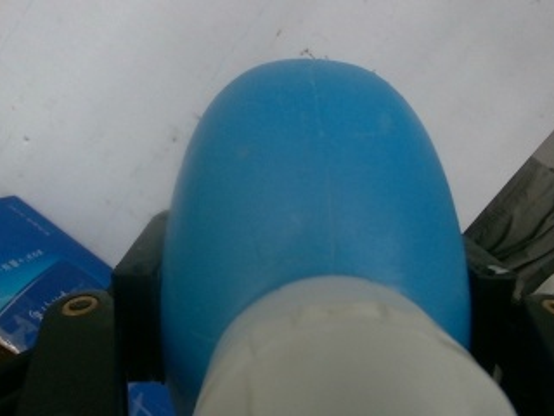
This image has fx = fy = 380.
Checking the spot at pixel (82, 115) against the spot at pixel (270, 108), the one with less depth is the spot at pixel (270, 108).
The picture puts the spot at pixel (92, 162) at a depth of 36.8cm.
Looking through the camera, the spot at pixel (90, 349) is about 5.8cm away.
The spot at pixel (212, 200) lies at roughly 7.6cm from the camera.
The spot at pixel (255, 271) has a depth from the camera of 6.8cm.
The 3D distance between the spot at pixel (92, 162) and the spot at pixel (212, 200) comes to 34.3cm.
